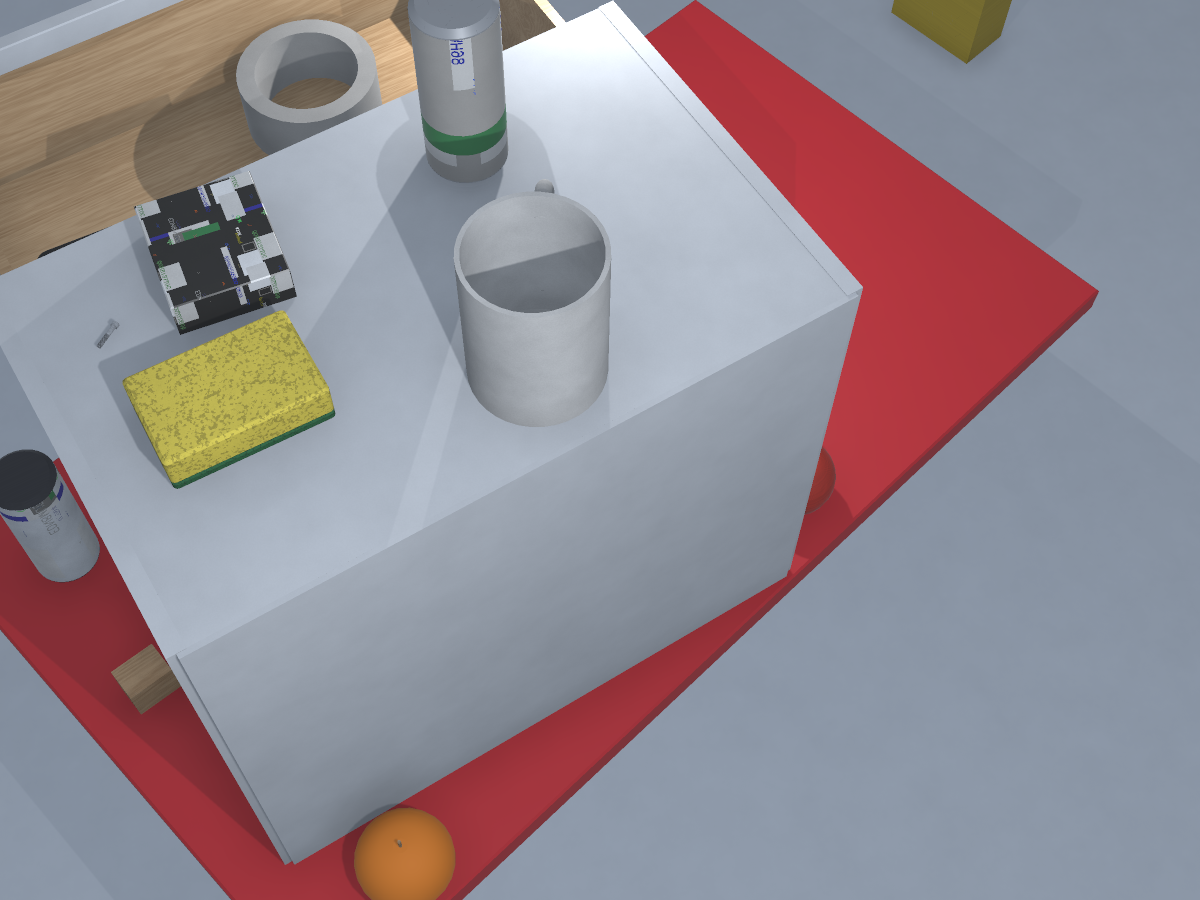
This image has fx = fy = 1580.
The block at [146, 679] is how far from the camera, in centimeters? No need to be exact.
123 cm
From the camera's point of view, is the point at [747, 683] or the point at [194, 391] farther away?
The point at [747, 683]
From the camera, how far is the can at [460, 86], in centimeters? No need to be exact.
93 cm
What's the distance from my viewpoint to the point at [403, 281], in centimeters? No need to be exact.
98 cm
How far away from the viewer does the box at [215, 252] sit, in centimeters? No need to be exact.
95 cm
